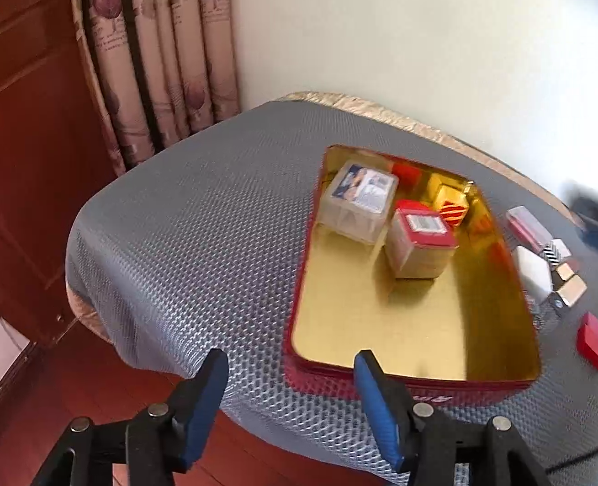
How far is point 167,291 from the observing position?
0.747 ft

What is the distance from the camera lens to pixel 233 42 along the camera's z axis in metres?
0.692

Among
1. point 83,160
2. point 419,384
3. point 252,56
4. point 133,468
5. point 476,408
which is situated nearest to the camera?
point 133,468

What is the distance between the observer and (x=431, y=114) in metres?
0.537

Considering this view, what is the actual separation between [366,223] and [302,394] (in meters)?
0.158

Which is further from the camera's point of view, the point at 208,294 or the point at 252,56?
the point at 252,56

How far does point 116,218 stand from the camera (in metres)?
0.296

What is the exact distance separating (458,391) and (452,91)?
0.588 meters

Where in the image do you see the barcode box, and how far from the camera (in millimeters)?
(420, 244), 216 millimeters

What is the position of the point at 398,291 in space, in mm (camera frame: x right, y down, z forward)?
(89, 42, 237)

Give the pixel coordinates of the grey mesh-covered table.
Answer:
(185, 247)

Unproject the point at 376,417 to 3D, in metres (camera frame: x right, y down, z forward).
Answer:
(0.026, 0.056, 0.076)

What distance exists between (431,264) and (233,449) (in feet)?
2.235

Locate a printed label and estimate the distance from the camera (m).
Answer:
(359, 201), 0.258 m

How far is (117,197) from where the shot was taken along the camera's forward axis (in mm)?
326

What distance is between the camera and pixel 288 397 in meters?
0.174

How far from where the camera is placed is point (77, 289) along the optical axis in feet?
1.270

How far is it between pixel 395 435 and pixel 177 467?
6.3cm

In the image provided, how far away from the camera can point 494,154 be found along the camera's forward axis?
48.9cm

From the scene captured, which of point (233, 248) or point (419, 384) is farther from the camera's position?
point (233, 248)
